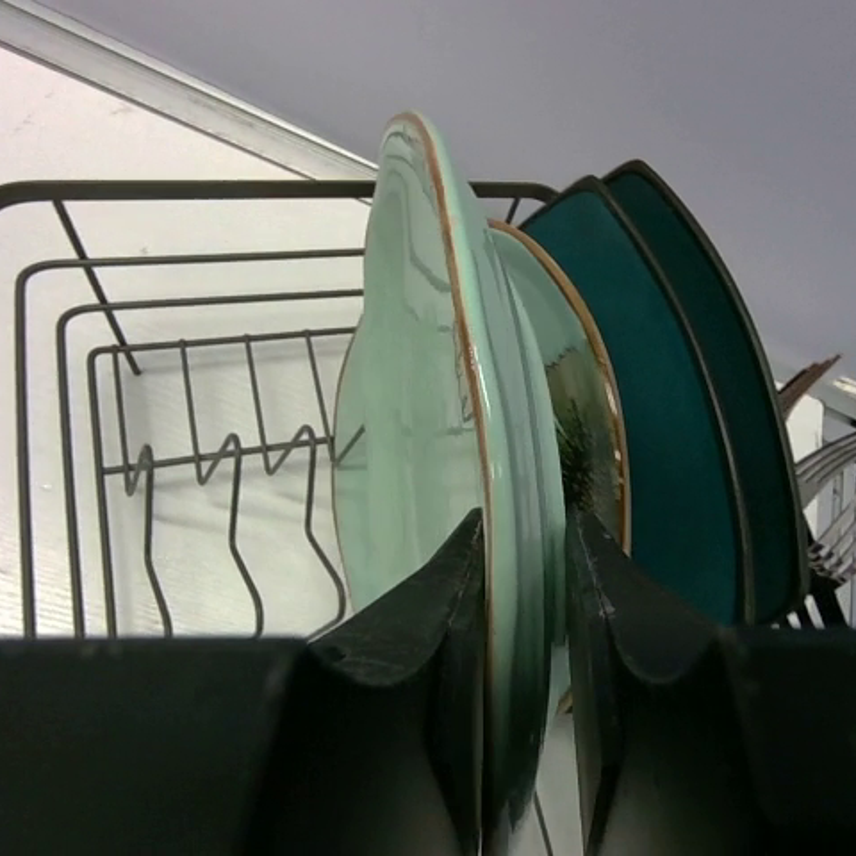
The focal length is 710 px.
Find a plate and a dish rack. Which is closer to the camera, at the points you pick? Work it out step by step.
Plate: pixel (705, 289), depth ≈ 23.4 cm
Dish rack: pixel (150, 396), depth ≈ 35.1 cm
Depths: 23.4 < 35.1
Closer: plate
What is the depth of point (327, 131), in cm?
45.3
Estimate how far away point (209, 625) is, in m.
0.319
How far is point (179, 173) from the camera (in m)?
0.406
